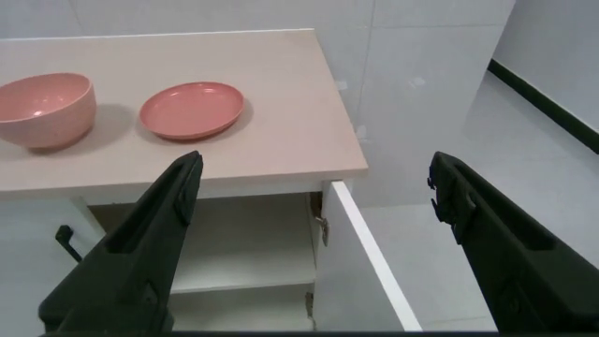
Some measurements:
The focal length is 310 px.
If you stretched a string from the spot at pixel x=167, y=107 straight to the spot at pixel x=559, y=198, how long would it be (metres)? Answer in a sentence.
The estimated distance from the spot at pixel x=559, y=198 to the spot at pixel x=167, y=107 is 1.581 metres.
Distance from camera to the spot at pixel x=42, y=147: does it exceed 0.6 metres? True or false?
False
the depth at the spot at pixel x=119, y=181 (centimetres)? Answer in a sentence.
The spot at pixel x=119, y=181 lies at roughly 39.4 centimetres from the camera.
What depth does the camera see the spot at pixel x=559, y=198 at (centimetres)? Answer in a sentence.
Seen from the camera, the spot at pixel x=559, y=198 lies at a depth of 129.7 centimetres.
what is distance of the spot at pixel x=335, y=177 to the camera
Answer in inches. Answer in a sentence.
The camera sees the spot at pixel x=335, y=177 at a depth of 15.8 inches.
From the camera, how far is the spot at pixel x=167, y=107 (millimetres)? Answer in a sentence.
The camera is separated from the spot at pixel x=167, y=107 by 525 millimetres.
